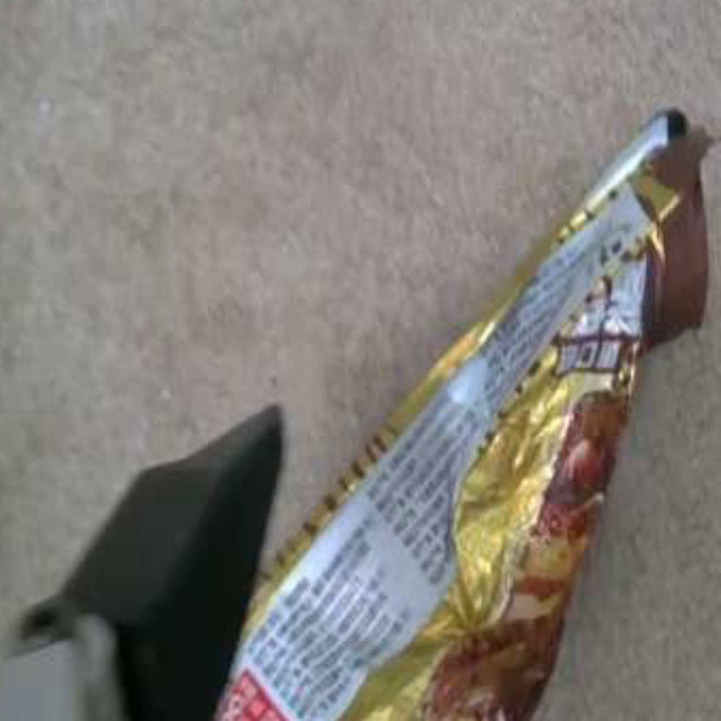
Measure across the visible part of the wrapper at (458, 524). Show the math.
Actual span ≈ 6.5 cm
Endpoints: (346, 471), (574, 579)
Span in the image = √((574 - 346)² + (579 - 471)²) = 252 px
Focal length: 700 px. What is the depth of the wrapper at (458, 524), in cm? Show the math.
Distance from the camera = focal length × actual span / span in the image = 700 × 6.5 / 252 = 18.1 cm
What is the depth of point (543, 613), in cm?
18.1
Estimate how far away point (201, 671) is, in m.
0.10
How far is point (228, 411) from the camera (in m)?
0.21
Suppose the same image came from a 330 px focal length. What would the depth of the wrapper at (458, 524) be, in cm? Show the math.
Distance from the camera = focal length × actual span / span in the image = 330 × 6.5 / 252 = 8.5 cm
